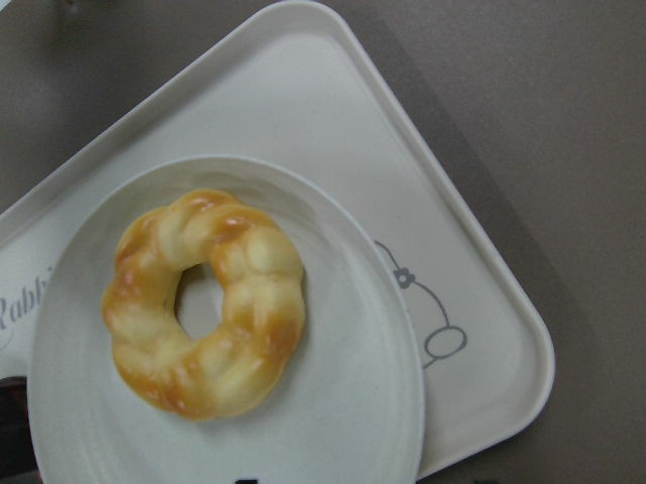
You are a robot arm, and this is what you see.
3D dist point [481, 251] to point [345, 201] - 65 mm
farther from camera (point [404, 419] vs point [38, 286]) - point [38, 286]
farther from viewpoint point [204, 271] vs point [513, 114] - point [204, 271]
